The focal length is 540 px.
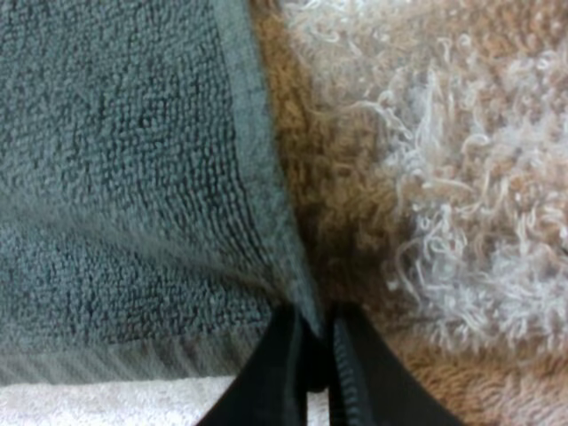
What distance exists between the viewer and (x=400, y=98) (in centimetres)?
12.0

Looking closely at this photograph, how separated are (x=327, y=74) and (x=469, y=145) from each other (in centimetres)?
3.5

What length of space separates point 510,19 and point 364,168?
0.04 metres

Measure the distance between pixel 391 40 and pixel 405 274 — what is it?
2.07 inches

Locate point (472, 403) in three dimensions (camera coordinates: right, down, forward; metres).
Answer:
(0.043, 0.043, 0.127)

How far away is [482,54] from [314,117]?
0.124ft

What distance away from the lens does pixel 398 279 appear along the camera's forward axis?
0.412 ft

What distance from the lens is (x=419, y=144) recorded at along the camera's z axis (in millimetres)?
120

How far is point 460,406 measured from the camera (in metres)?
0.13

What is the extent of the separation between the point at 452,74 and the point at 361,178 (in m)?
0.03

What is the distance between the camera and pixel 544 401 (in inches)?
4.79

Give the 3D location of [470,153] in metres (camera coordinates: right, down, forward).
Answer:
(0.039, -0.015, 0.117)

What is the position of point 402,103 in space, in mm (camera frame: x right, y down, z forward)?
(25, -26, 120)

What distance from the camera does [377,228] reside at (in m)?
0.12

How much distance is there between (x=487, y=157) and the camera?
4.59 inches

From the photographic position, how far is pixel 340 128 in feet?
0.41

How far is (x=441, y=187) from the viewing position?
0.12 meters

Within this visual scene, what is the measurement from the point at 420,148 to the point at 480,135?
1.3cm
